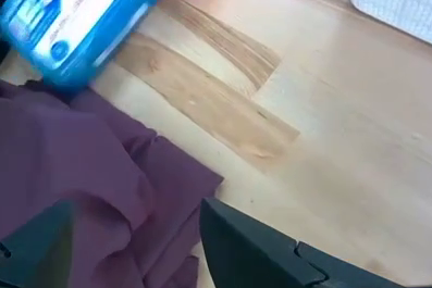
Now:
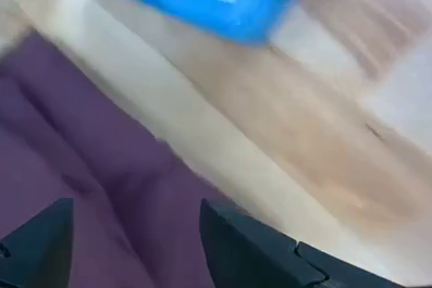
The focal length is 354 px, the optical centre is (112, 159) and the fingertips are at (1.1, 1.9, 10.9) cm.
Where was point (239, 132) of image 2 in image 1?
[191, 121]
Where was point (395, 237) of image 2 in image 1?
[280, 169]
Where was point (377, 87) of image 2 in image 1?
[259, 91]
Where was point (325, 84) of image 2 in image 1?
[234, 90]
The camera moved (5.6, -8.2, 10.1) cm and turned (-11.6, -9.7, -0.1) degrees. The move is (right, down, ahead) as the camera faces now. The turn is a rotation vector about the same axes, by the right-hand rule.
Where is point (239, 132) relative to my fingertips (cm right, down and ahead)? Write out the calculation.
In image 1: (191, 121)
Lens distortion: small
With the camera's turn undone = (191, 121) rotated by (11.6, 9.7, 0.1) degrees = (263, 41)
Disparity in y = 41 − 132 = -91 px
Pixels from centre = 41 − 159 = -118 px
Depth = (focal length × move down − pixels from centre × move ahead) ÷ disparity = (354 × (-8.2) − (-118) × 10.1) ÷ (-91) = (-2902.8 − (-1191.8)) ÷ (-91) = -1711 ÷ (-91) = 18.8 cm
Right of the camera = (x − centre x) × depth ÷ focal length = (239 − 112) × 18.8 ÷ 354 = 6.7 cm
Down from the camera = (y − centre y) × depth ÷ focal length = (132 − 159) × 18.8 ÷ 354 = -1.4 cm
Offset = (right, down, depth) − fingertips = (6.7, -1.4, 18.8) − (1.1, 1.9, 10.9) = (5.6, -3.3, 7.9) cm
Between the fingers? no
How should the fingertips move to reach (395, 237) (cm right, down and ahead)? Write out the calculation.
In image 1: (280, 169)
Lens distortion: small
With the camera's turn undone = (280, 169) rotated by (11.6, 9.7, 0.1) degrees = (364, 94)
Disparity in y = 94 − 237 = -143 px
Pixels from centre = 94 − 159 = -65 px
Depth = (focal length × move down − pixels from centre × move ahead) ÷ disparity = (354 × (-8.2) − (-65) × 10.1) ÷ (-143) = (-2902.8 − (-656.5)) ÷ (-143) = -2246.3 ÷ (-143) = 15.7 cm
Right of the camera ≈ 12.7 cm
Down from the camera ≈ 3.5 cm
Offset = (right, down, depth) − fingertips = (12.7, 3.5, 15.7) − (1.1, 1.9, 10.9) = (11.6, 1.6, 4.8) cm
Between the fingers? no
